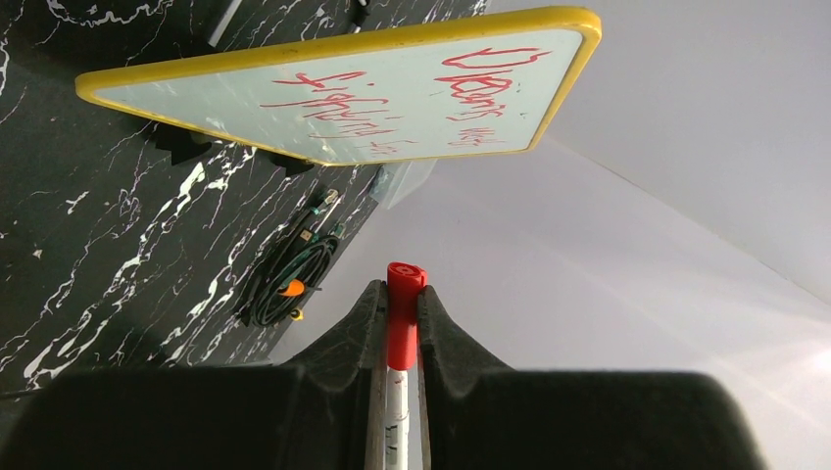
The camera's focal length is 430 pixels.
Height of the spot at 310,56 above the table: 110 millimetres
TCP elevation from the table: 182 millimetres
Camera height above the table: 193 millimetres
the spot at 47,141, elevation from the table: 0 millimetres
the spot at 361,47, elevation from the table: 126 millimetres
